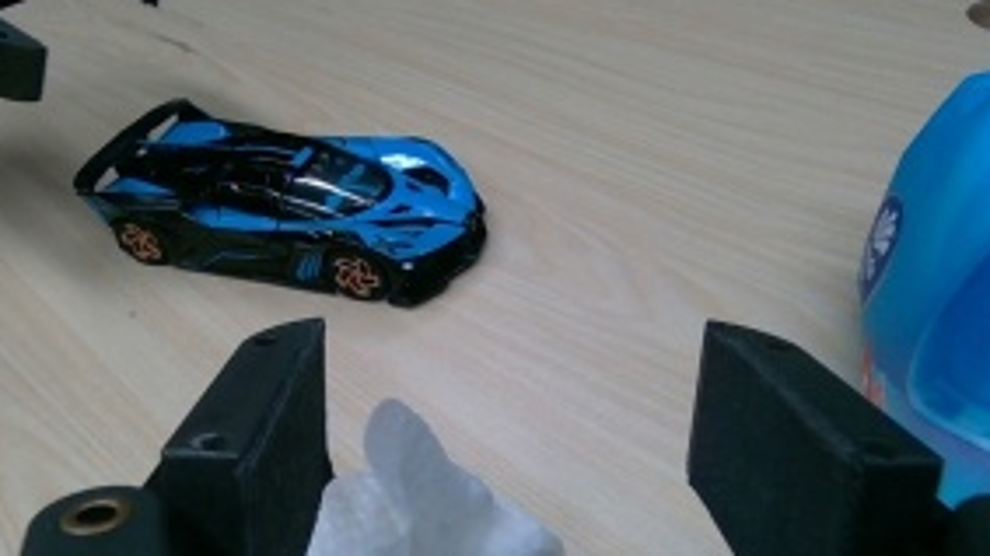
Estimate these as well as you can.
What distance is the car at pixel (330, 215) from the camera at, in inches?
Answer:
10.3 inches
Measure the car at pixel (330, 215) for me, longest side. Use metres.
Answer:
0.154 metres
